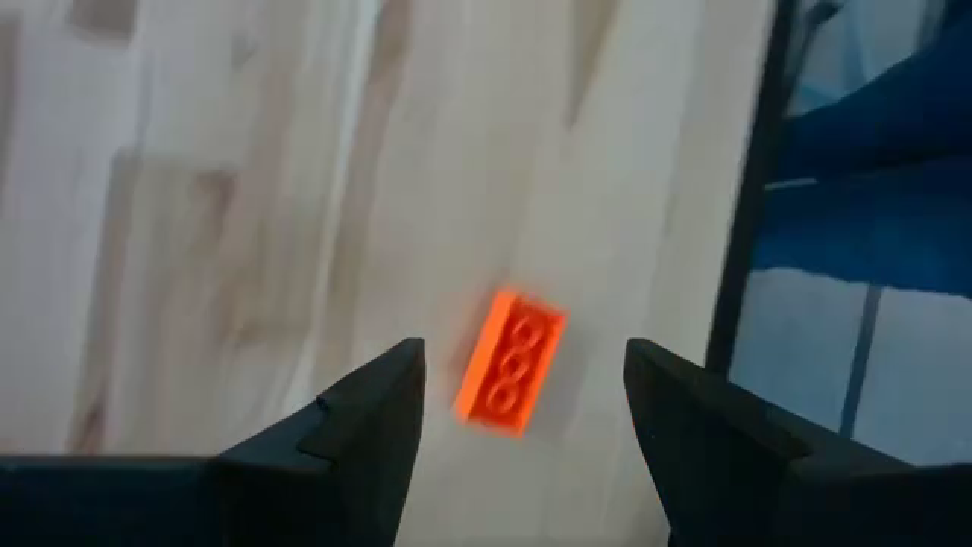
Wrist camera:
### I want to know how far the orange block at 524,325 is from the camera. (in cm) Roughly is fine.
24

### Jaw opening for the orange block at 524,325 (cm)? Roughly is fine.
4

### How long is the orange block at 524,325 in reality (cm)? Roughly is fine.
6

